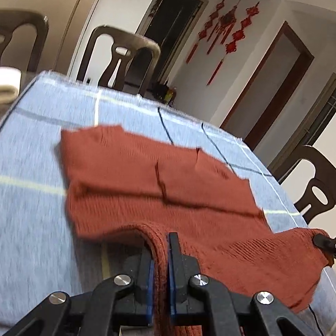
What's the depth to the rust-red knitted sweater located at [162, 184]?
30.9 centimetres

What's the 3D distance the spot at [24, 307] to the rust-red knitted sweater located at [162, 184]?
24.1 centimetres

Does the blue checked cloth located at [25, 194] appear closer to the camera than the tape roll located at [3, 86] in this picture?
yes

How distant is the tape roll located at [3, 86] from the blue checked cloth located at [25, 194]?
27.7 centimetres

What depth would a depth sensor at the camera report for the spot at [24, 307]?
10.9 centimetres

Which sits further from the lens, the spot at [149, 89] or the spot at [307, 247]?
the spot at [149, 89]

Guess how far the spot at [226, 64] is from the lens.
242.9 centimetres

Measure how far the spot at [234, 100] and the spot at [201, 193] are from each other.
241.4 centimetres

